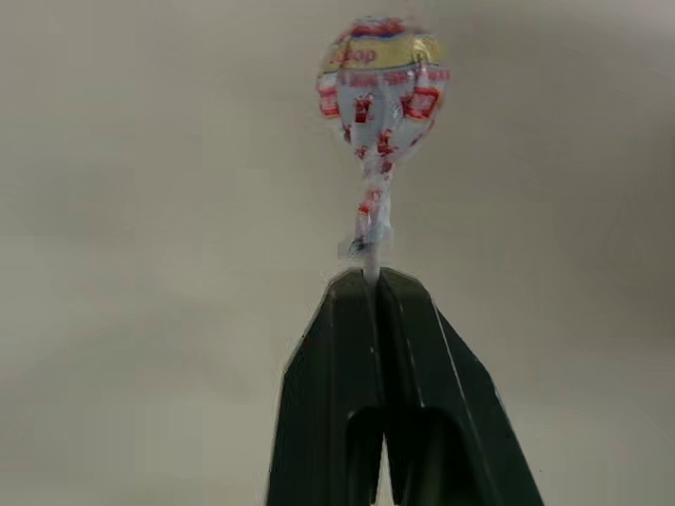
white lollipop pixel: (382, 78)
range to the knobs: knobs not visible
